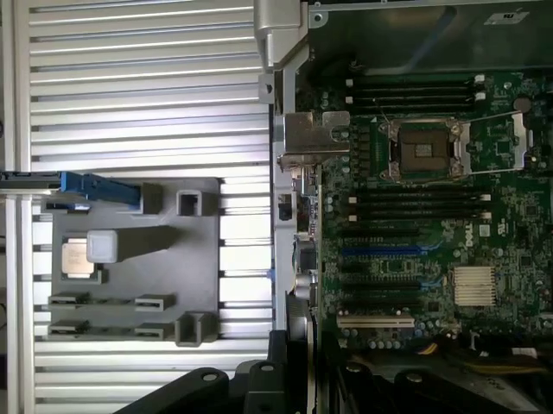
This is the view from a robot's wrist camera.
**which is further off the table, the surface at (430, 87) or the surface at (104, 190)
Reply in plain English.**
It's the surface at (104, 190).

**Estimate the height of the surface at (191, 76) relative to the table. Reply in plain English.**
It's 0.000 m up.

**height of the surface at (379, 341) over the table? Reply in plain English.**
It's 0.021 m up.

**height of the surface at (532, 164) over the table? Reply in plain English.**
Its height is 0.016 m.

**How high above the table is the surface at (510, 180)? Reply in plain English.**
It's 0.015 m up.

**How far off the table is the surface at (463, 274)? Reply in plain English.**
It's 0.025 m up.

